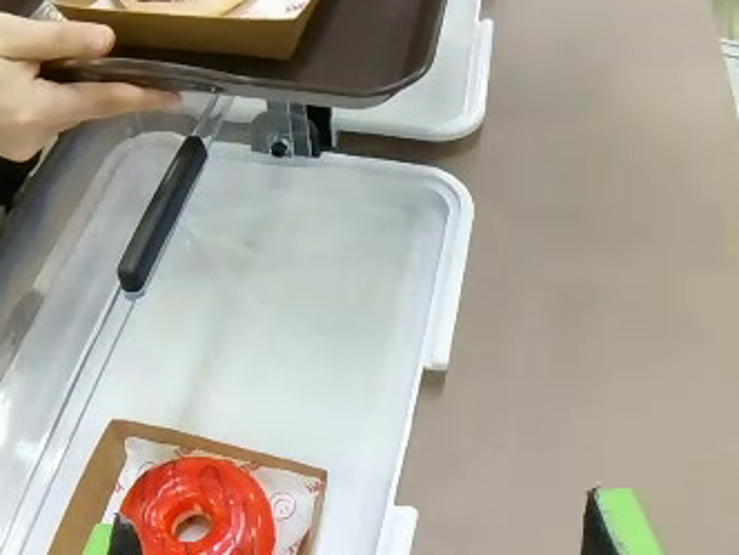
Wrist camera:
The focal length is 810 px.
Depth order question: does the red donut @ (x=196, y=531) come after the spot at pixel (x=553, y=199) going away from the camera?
Nope.
